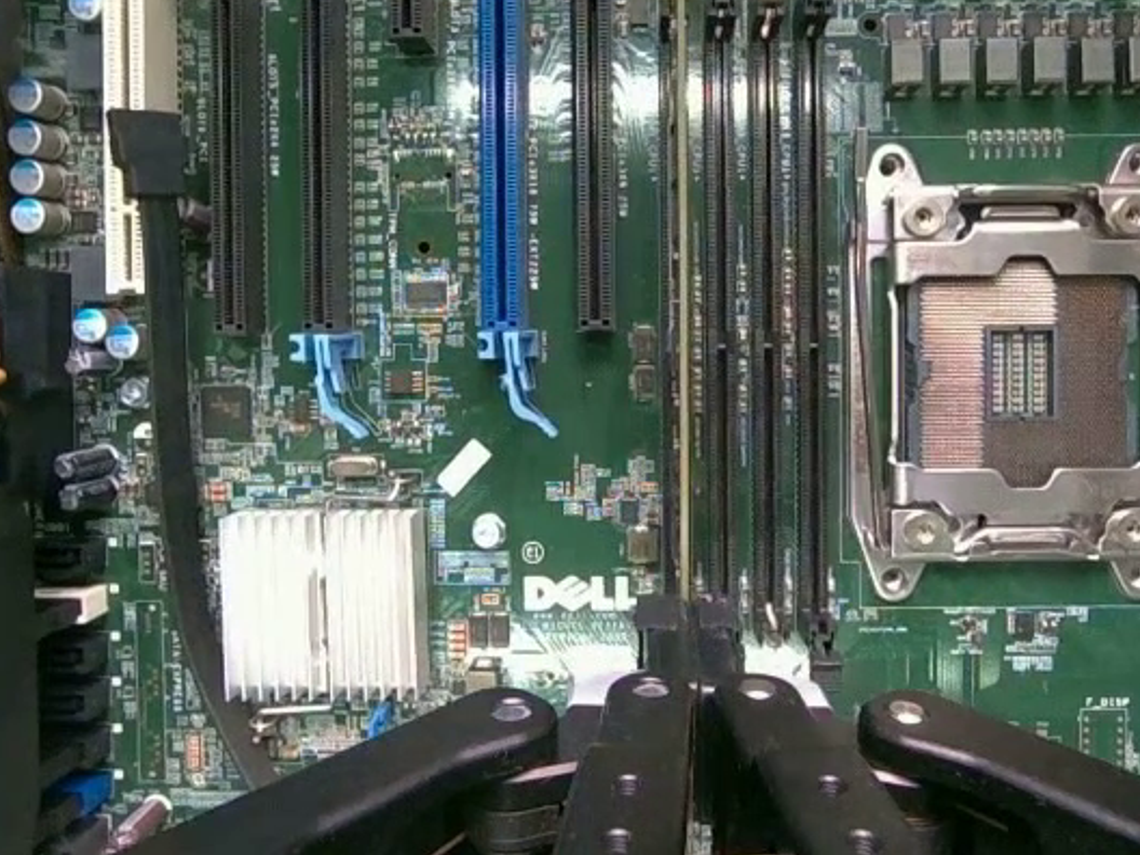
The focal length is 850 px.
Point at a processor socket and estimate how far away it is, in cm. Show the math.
Pixel: (1020, 311)
Endpoints: (1021, 187), (1024, 561)
Apparent size = sqrt((1024 - 1021)**2 + (561 - 187)**2) = 374 px
Actual size ~ 8.3 cm
Distance from the camera = focal length * actual size / apparent size = 850 * 8.3 / 374 = 18.9 cm
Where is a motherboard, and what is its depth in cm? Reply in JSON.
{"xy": [840, 106], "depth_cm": 19.2}
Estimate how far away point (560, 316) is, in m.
0.194
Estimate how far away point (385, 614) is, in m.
0.187
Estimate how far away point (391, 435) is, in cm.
19.6
